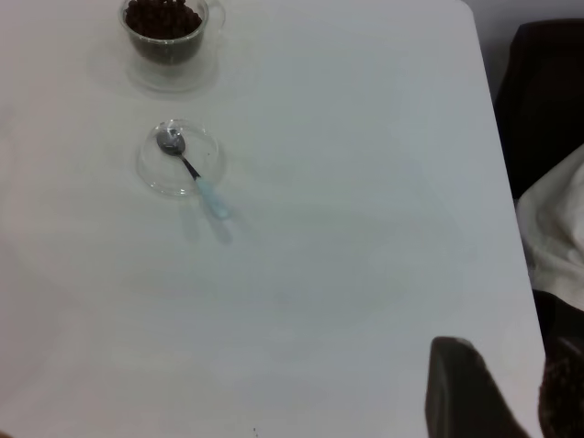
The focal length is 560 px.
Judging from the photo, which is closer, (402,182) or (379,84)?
(402,182)

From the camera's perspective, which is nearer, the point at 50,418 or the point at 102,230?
the point at 50,418

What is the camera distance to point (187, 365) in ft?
1.48

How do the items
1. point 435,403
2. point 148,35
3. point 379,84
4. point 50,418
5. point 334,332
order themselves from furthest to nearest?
1. point 379,84
2. point 148,35
3. point 334,332
4. point 50,418
5. point 435,403

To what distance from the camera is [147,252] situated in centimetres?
49.9

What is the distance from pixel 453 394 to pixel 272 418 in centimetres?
36.6

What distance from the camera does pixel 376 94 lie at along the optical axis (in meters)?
0.63

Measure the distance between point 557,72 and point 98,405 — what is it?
770 millimetres

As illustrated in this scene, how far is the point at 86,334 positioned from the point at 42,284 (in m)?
0.06

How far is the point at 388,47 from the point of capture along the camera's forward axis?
0.67m

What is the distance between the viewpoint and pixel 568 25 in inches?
31.14

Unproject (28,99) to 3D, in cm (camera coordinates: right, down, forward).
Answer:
(-26.6, -12.1, 57.1)

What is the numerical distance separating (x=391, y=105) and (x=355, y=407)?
332 millimetres

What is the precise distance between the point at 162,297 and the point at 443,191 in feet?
0.97

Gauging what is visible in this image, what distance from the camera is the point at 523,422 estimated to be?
0.46 m

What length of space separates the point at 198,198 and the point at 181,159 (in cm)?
4.9

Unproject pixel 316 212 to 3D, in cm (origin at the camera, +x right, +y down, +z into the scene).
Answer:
(2.4, -0.6, 54.0)

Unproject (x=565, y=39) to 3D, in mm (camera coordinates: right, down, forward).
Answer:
(384, -252, 798)

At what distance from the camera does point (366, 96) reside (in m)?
0.62

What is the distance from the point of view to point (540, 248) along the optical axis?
2.551 feet

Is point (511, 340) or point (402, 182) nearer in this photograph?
point (511, 340)

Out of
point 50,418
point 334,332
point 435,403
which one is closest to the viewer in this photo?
point 435,403

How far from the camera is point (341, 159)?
1.890 feet
